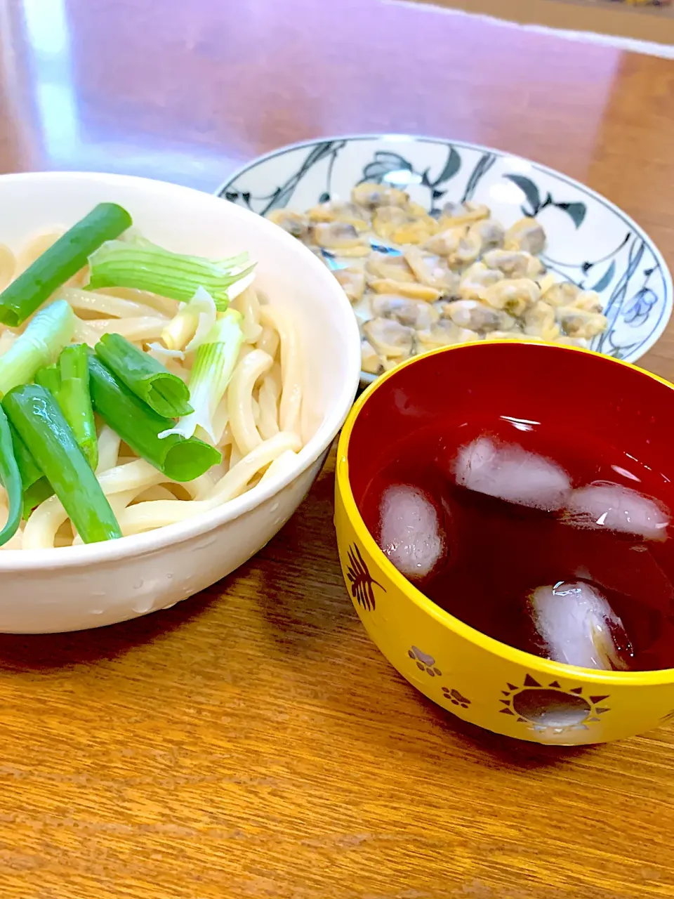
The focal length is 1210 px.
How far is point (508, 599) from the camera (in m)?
0.312
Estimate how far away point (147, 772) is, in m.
0.304
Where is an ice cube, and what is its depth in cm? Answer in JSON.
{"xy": [511, 475], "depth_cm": 34.6}
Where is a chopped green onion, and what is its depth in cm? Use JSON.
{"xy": [167, 272], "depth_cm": 37.0}
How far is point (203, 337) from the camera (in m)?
0.359
